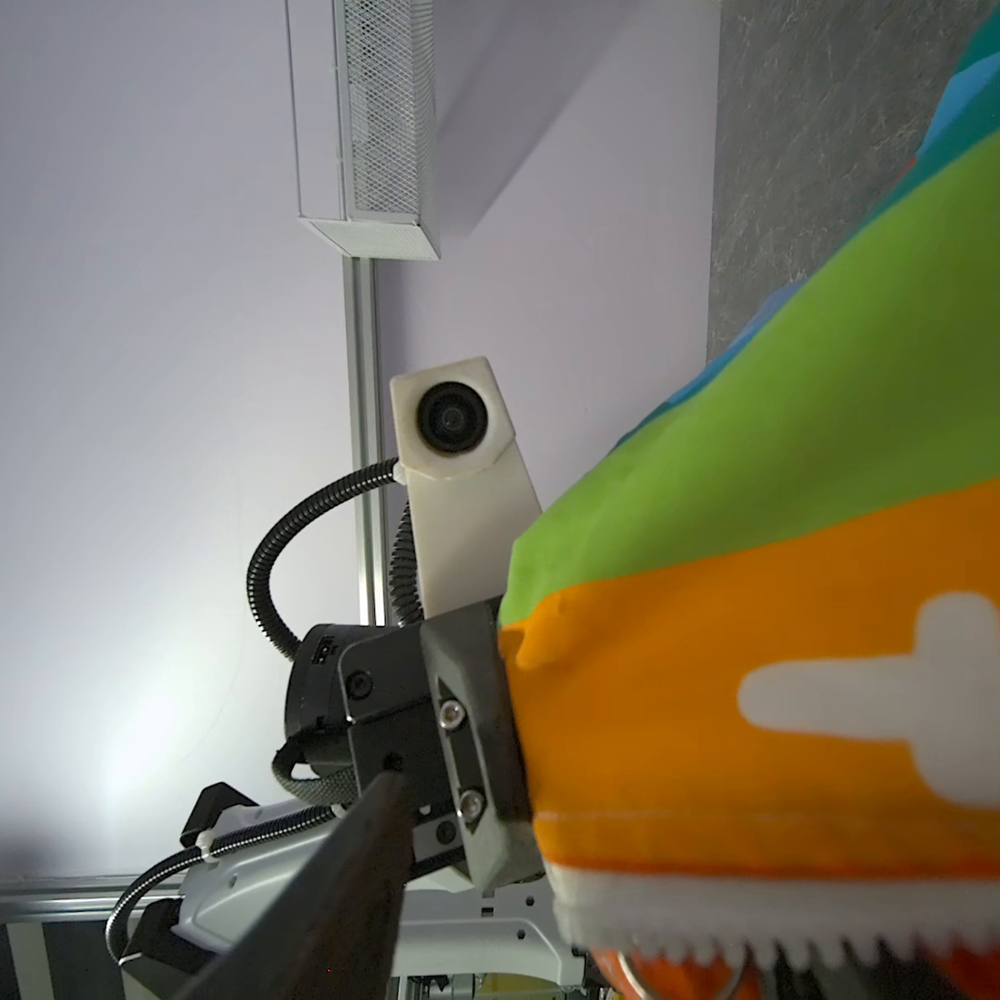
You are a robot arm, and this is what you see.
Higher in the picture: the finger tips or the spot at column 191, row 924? The finger tips
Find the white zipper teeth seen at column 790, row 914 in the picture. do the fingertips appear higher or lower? Higher
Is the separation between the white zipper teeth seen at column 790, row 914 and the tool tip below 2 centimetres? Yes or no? No
